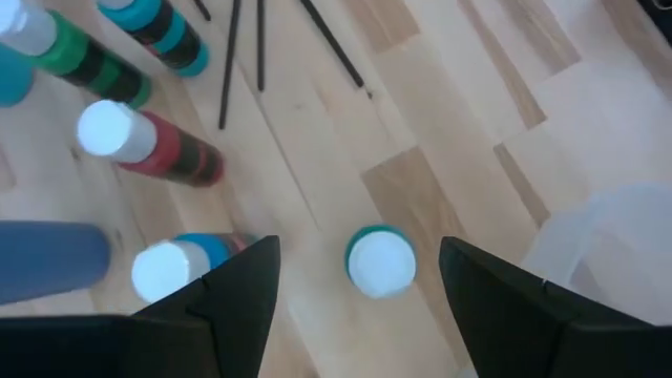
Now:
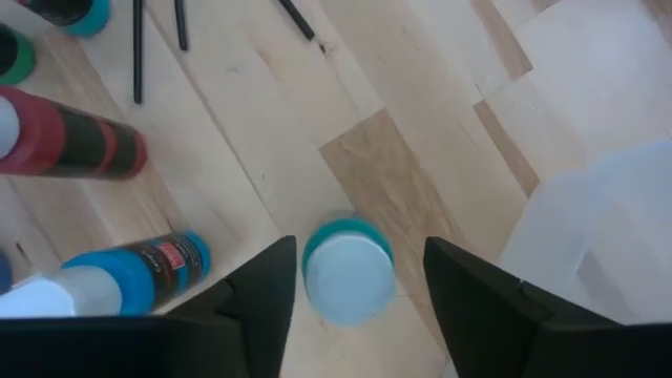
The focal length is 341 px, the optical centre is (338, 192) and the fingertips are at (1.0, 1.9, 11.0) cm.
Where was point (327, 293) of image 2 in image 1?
[363, 274]
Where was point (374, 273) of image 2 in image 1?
[400, 266]
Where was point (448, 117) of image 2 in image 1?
[471, 155]
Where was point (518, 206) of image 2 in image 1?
[529, 234]
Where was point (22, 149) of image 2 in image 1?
[153, 156]
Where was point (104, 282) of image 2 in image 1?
[202, 255]
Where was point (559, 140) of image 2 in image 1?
[568, 180]
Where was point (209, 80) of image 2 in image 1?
[277, 114]
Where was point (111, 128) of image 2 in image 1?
[204, 146]
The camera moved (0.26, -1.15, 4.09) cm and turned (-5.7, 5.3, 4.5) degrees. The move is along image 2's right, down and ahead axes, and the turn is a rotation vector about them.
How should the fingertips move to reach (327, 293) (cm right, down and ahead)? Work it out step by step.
Same point in image 1: (363, 274)
Lens distortion: small
Without the rotation = (363, 274) rotated by (5.7, -5.3, -4.5) degrees = (336, 238)
Disparity in y = 238 - 293 = -55 px
Pixels from centre = 238 - 192 = 46 px
Depth = (focal length * move down - pixels from centre * move ahead) / disparity = (341 * (-1.15) - 46 * 4.09) / (-55) = (-392.15 - 188.14) / (-55) = -580.29 / (-55) = 10.6 cm
Right of the camera = (x - centre x) * depth / focal length = (327 - 338) * 10.6 / 341 = -0.3 cm
Down from the camera = (y - centre y) * depth / focal length = (293 - 192) * 10.6 / 341 = 3.1 cm
Offset = (right, down, depth) - fingertips = (-0.3, 3.1, 10.6) - (1.0, 1.9, 11.0) = (-1.3, 1.2, -0.4) cm
Between the fingers? yes
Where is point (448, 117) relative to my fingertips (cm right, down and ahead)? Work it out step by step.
Same point in image 1: (471, 155)
Lens distortion: small
Without the rotation = (471, 155) rotated by (5.7, -5.3, -4.5) degrees = (433, 113)
Disparity in x = 433 - 448 = -15 px
Pixels from centre = 433 - 338 = 95 px
Depth = (focal length * move right - pixels from centre * move ahead) / disparity = (341 * 0.26 - 95 * 4.09) / (-15) = (88.66 - 388.55) / (-15) = -299.89 / (-15) = 20.0 cm
Right of the camera = (x - centre x) * depth / focal length = (448 - 338) * 20.0 / 341 = 6.5 cm
Down from the camera = (y - centre y) * depth / focal length = (117 - 192) * 20.0 / 341 = -4.4 cm
Offset = (right, down, depth) - fingertips = (6.5, -4.4, 20.0) - (1.0, 1.9, 11.0) = (5.5, -6.3, 9.0) cm
Between the fingers? no
